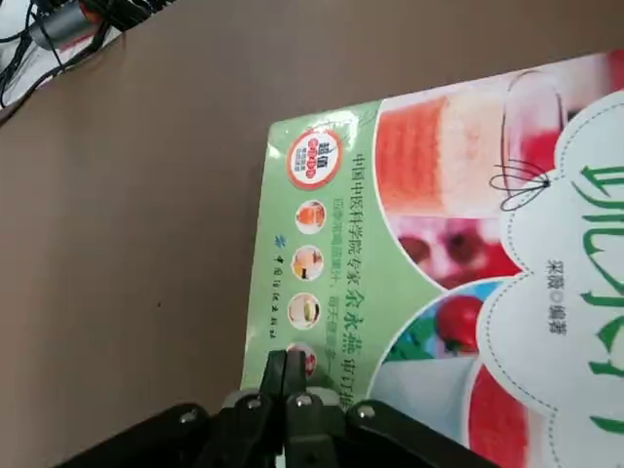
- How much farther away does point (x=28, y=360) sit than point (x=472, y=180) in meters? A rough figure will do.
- ~0.19 meters.
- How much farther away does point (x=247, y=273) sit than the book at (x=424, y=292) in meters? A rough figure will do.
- ~0.10 meters.
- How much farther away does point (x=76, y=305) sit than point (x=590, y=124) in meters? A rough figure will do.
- ~0.19 meters.
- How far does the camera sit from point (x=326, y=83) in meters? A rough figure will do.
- ~0.26 meters.
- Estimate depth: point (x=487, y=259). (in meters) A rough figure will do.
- ~0.14 meters.
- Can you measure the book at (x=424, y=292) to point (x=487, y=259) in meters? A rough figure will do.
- ~0.03 meters.
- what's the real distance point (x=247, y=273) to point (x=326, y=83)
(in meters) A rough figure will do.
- ~0.14 meters.
